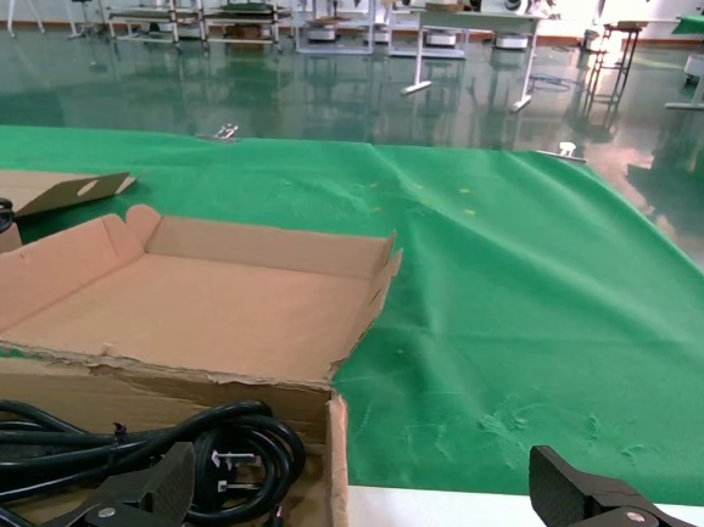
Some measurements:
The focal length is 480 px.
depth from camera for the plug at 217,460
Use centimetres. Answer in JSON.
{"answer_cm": 23.4}
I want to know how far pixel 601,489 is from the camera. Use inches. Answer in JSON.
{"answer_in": 4.6}
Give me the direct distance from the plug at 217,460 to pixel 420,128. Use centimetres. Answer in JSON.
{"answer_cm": 240.9}
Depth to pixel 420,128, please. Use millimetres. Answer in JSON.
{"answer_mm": 2467}
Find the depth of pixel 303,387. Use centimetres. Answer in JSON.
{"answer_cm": 26.0}
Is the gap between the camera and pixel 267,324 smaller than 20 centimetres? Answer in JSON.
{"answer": false}
